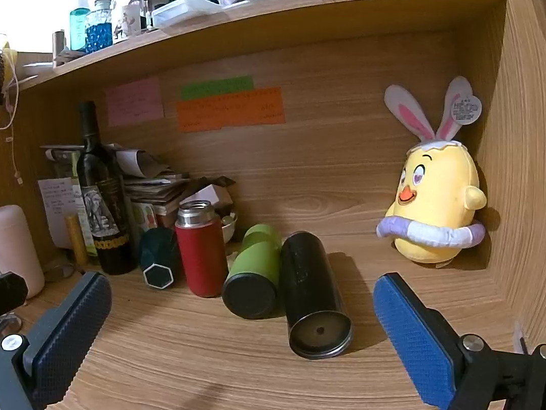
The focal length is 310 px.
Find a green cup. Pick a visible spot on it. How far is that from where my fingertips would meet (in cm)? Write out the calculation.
Where the fingertips would meet: at (243, 275), depth ≈ 12.9 cm
Green cup: at (250, 285), depth ≈ 35.0 cm
Forward = object depth − fingertip depth = 35.0 − 12.9 = 22.1 cm
Right of the fingertips ≈ 1.0 cm
Down from the fingertips ≈ 7.5 cm
Total distance = √(forward² + right² + down²) = √(22.1² + 1.0² + 7.5²) = 23.4 cm
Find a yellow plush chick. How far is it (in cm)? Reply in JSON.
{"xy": [439, 193], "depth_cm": 35.2}
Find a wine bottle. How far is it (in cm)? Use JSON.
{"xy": [99, 173], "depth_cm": 47.6}
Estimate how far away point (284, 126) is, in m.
0.550
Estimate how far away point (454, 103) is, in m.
0.385
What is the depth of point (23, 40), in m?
0.725
